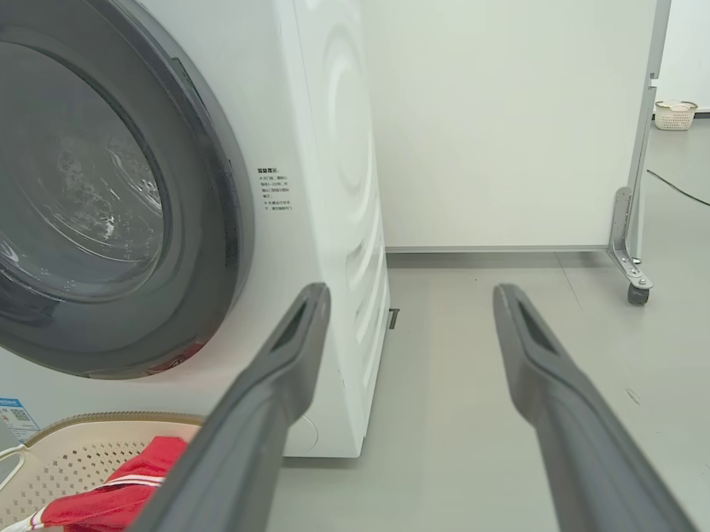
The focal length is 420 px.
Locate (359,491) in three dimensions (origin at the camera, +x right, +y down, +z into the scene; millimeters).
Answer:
(6, 317, 568)

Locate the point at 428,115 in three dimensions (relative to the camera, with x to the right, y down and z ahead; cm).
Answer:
(16.3, -33.1, 93.3)

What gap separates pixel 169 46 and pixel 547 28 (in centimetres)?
74.3

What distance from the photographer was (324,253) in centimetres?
46.2

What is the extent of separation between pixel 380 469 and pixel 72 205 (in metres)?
0.533

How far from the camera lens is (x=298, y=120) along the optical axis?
1.321ft

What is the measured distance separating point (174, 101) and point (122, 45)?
0.057m

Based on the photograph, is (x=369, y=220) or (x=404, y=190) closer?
(x=369, y=220)

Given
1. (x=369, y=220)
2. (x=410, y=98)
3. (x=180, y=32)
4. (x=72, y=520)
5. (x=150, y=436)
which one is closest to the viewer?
(x=180, y=32)

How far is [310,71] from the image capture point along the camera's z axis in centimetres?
43.8

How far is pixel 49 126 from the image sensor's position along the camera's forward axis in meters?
0.481

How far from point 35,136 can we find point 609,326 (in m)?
0.978

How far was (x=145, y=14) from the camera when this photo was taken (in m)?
0.381

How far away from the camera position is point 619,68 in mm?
811

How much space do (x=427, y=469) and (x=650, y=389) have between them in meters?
0.412

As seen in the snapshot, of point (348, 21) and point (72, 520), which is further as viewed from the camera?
point (348, 21)

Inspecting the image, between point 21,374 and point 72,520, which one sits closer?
point 72,520

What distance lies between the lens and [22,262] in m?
0.551

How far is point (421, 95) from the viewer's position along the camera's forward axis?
3.012 ft

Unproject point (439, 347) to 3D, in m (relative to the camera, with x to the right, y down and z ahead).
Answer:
(0.172, 0.169, 0.840)

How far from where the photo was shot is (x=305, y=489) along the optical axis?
1.920ft

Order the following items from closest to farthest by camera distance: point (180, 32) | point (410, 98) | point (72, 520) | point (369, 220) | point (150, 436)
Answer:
point (180, 32), point (72, 520), point (150, 436), point (369, 220), point (410, 98)

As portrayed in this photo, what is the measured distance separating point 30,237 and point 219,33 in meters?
0.385
